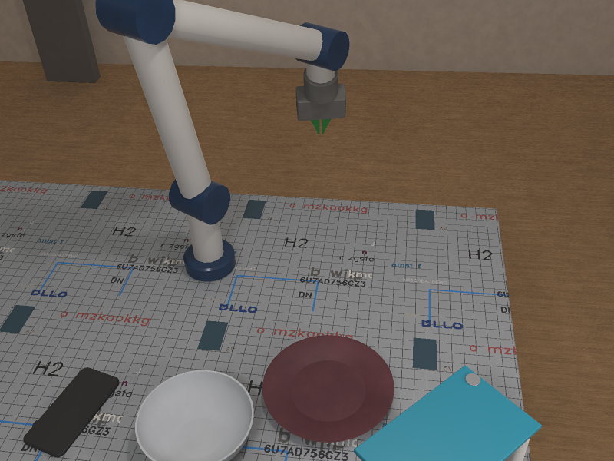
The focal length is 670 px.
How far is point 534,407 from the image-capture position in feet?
6.916

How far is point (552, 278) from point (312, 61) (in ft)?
5.422

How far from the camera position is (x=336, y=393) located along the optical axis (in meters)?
1.093

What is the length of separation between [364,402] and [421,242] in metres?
0.429

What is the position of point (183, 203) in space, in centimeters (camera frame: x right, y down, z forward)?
(-22.7, -4.9, 122.0)

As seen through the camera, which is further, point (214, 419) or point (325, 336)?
point (325, 336)

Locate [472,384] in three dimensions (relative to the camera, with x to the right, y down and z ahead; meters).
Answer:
(0.217, 0.202, 0.875)

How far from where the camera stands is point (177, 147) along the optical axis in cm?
111.9

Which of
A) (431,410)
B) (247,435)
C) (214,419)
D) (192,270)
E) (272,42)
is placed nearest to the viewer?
(431,410)

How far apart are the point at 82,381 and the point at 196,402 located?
20.6 cm

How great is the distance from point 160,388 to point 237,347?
17.5cm

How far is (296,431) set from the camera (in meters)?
1.026

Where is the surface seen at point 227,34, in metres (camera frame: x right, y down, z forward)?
(-0.129, -0.317, 1.080)

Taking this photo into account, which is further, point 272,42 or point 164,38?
point 272,42

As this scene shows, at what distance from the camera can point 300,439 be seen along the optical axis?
1.032 meters

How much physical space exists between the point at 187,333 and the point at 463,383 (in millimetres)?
538

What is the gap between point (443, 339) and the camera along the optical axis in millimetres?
1180

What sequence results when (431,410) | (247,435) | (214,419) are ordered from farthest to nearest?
(214,419), (247,435), (431,410)

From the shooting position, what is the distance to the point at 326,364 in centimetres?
114.0

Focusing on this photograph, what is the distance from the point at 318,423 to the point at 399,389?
151 millimetres

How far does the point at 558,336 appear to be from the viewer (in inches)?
91.81

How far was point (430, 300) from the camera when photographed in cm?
125.6

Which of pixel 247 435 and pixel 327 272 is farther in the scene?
pixel 327 272
